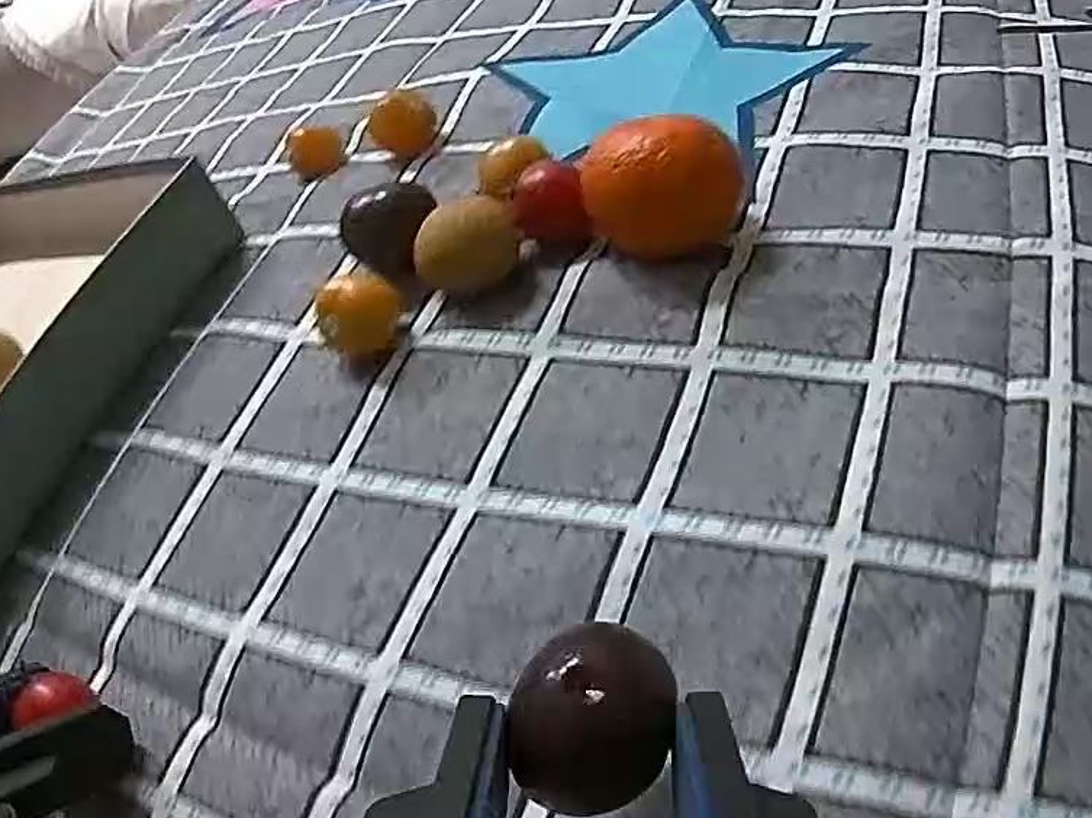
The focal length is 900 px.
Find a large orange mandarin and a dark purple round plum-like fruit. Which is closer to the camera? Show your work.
Large orange mandarin: at (662, 186), depth ≈ 19.6 cm
Dark purple round plum-like fruit: at (589, 715), depth ≈ 11.4 cm
Comparison: 11.4 < 19.6
Closer: dark purple round plum-like fruit
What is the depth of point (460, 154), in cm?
27.3
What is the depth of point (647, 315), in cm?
20.5
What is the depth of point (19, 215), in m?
0.33
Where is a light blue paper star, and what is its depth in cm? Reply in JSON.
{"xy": [666, 70], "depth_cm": 27.0}
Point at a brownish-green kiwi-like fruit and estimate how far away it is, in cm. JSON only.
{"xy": [466, 244], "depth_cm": 21.4}
